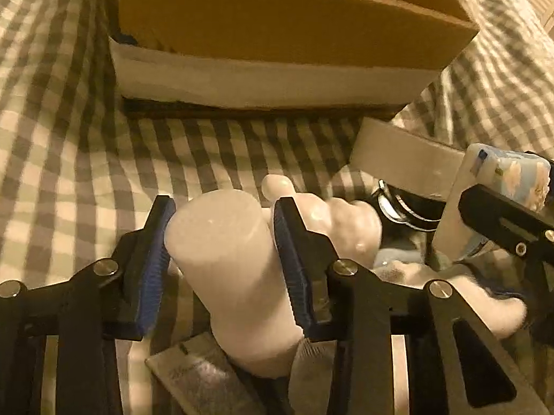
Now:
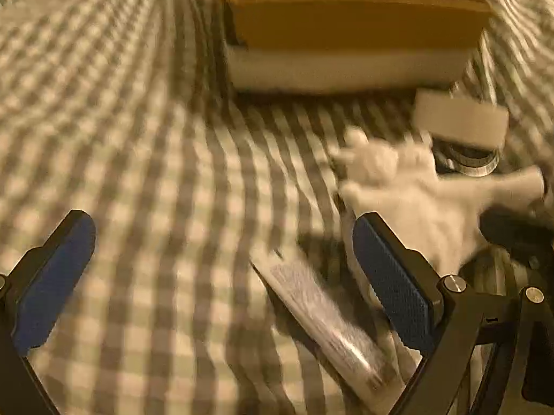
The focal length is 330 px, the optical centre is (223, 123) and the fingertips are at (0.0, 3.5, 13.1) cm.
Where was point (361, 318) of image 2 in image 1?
out of view
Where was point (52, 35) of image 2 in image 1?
out of view
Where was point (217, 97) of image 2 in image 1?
[98, 104]
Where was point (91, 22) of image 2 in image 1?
out of view
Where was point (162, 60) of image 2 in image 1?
[31, 51]
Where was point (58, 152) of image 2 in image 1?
out of view
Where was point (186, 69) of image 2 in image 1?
[57, 67]
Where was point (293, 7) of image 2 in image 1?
out of view
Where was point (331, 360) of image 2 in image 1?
out of view
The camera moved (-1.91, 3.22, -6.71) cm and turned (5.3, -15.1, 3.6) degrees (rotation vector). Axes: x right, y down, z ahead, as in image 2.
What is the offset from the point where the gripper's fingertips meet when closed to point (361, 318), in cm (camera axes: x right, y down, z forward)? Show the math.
Match in image 1: out of view, so can't triangulate
Depth ≈ 13.6 cm
Right of the camera ≈ 7.0 cm
Down from the camera ≈ 10.0 cm
Offset = (right, down, depth) − fingertips = (7.0, 10.0, 13.6) − (0.0, 3.5, 13.1) = (7.0, 6.5, 0.5) cm
Between the fingers? no
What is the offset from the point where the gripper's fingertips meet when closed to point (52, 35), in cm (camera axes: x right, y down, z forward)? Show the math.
Match in image 1: out of view, so can't triangulate
Depth ≈ 23.5 cm
Right of the camera ≈ -13.8 cm
Down from the camera ≈ -7.1 cm
Offset = (right, down, depth) − fingertips = (-13.8, -7.1, 23.5) − (0.0, 3.5, 13.1) = (-13.8, -10.6, 10.4) cm
Between the fingers? no
